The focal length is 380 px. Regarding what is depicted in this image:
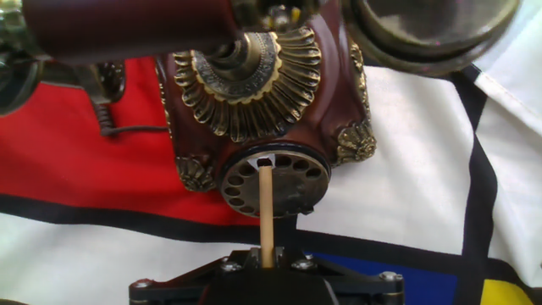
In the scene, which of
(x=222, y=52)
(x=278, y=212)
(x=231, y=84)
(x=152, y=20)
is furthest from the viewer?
(x=278, y=212)

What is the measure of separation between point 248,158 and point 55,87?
24.5 cm

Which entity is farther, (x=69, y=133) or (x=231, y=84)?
(x=69, y=133)

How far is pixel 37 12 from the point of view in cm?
11.3

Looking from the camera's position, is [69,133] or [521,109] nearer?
[521,109]

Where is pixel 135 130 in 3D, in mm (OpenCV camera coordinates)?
(-138, -19, 384)

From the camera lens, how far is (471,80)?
1.113 feet

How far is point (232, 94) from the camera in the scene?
0.732ft

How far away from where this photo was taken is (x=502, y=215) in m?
0.344

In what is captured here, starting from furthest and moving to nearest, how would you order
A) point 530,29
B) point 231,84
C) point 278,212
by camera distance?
point 530,29
point 278,212
point 231,84

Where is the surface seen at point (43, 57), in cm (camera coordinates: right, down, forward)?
(-7.4, -3.0, 12.4)

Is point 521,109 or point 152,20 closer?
point 152,20

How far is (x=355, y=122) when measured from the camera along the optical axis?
0.318m

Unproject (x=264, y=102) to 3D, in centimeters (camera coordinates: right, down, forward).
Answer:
(-0.6, -3.0, 24.3)

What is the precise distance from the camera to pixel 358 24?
0.125 meters

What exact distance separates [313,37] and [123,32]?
0.577 ft

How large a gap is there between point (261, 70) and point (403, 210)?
226 millimetres

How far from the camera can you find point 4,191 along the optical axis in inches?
15.74

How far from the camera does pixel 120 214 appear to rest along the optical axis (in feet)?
1.285

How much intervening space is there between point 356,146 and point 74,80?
0.718ft

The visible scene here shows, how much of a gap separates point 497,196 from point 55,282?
1.452ft

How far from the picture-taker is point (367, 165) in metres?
0.370
